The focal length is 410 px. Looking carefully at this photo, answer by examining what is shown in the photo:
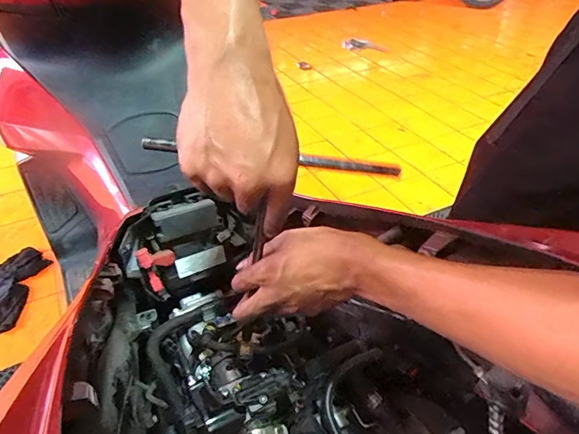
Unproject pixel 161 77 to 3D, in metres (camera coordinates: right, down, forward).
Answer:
(-0.233, -0.254, 0.722)

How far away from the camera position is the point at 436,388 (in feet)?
1.67

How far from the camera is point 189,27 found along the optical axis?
0.29 meters

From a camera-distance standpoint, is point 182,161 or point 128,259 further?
point 128,259

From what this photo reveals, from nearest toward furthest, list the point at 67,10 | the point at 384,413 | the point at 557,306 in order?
the point at 557,306, the point at 384,413, the point at 67,10

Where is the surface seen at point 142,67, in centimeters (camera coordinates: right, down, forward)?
(-26.9, -27.4, 72.2)

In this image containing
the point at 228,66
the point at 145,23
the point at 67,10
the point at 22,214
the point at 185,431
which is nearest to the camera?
the point at 228,66

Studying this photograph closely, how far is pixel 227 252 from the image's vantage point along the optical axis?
632 mm

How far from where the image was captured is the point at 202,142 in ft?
0.91

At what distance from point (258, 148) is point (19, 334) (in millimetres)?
1130

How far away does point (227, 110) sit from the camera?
27.7 cm

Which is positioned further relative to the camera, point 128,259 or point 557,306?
point 128,259

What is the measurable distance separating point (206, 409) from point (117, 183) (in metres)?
0.38

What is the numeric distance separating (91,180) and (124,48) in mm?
244

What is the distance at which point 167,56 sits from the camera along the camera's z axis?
735 millimetres

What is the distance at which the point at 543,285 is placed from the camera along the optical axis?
0.22 m

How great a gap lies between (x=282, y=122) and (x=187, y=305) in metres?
0.41

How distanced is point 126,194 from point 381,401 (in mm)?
462

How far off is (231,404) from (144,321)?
180 millimetres

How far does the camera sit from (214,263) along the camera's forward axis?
2.051 ft

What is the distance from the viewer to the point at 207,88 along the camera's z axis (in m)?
0.28

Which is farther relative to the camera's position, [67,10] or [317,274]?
[67,10]

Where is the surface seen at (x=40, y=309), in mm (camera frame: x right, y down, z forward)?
(-727, 270, 1127)
